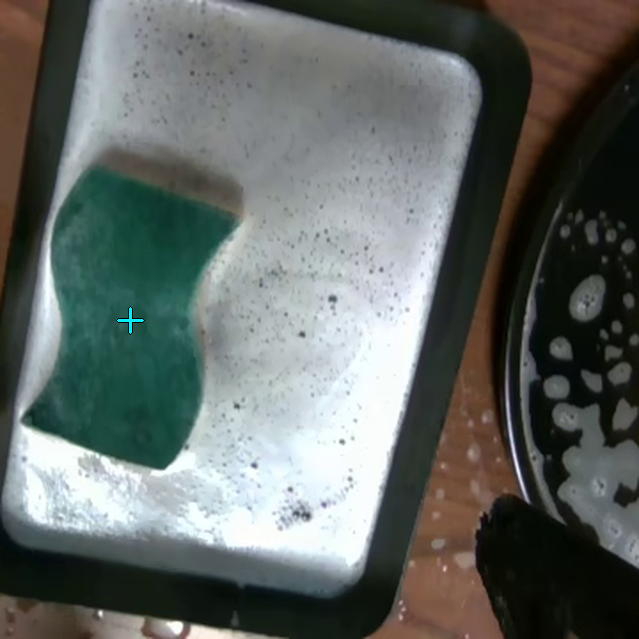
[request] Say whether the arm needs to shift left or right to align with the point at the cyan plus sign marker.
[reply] left
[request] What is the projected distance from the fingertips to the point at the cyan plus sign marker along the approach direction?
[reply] 14.2 centimetres
